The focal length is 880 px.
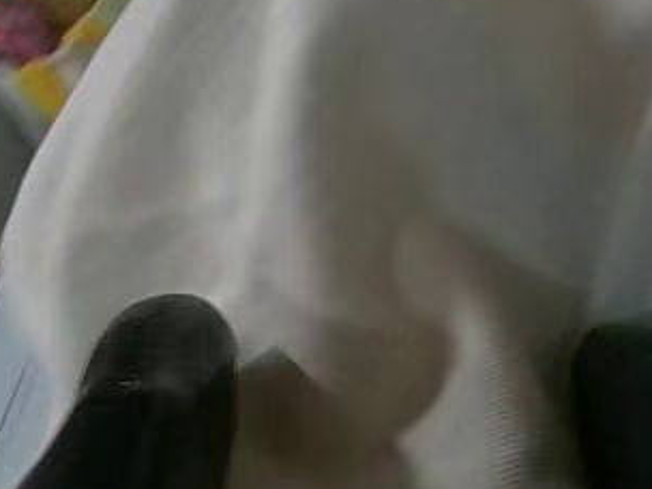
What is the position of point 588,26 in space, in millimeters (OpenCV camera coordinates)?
(28, -23, 92)

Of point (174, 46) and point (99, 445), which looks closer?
point (99, 445)

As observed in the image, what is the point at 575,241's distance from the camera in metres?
0.10

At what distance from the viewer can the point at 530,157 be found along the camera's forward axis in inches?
3.74

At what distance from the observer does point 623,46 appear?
0.09 metres

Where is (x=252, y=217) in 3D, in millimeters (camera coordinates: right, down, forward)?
(-8, -3, 101)

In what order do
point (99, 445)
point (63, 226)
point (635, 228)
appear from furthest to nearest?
point (63, 226) → point (635, 228) → point (99, 445)

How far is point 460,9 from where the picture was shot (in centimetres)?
9.6

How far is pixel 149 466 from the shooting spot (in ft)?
0.23

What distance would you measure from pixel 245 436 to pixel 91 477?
3.2 centimetres

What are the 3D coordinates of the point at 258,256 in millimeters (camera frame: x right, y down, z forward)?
(-8, 1, 100)

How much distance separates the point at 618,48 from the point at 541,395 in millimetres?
37

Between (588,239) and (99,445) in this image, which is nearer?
(99,445)

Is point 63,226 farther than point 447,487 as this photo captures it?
Yes

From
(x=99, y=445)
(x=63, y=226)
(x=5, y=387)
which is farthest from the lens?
(x=5, y=387)

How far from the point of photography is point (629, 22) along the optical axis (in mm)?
90

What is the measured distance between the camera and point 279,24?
101 millimetres

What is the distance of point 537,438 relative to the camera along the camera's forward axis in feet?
0.28

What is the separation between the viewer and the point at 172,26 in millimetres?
114

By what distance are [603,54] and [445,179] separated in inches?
0.83
